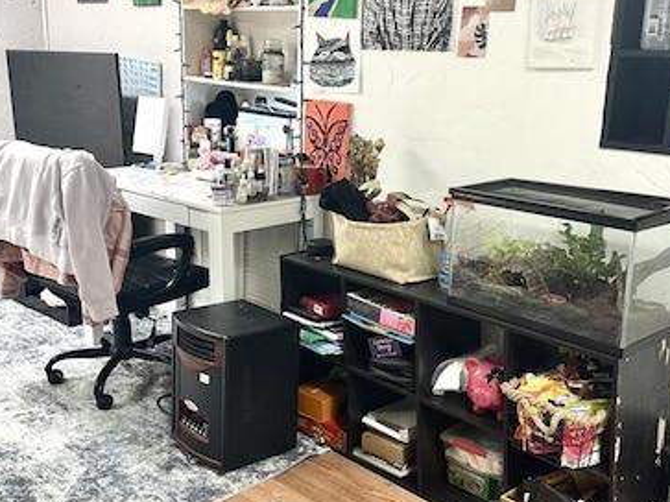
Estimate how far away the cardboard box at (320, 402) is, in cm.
296.9
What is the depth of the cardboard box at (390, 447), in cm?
272.3
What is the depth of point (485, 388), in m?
2.458
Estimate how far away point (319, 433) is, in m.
2.940
